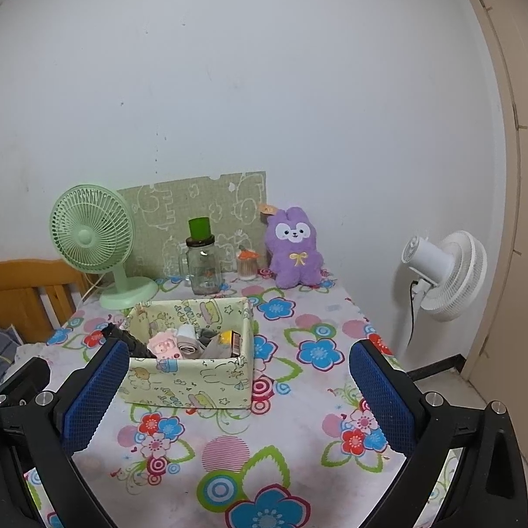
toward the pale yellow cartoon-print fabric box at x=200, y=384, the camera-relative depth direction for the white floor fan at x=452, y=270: closer
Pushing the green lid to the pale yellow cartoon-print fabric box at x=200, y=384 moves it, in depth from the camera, closer
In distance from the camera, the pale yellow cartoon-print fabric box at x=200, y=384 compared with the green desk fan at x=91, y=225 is closer.
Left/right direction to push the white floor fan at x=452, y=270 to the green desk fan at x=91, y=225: left.
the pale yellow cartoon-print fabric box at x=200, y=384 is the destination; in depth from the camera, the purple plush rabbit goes closer
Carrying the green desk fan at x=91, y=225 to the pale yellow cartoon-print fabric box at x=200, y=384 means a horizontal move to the right in the frame.
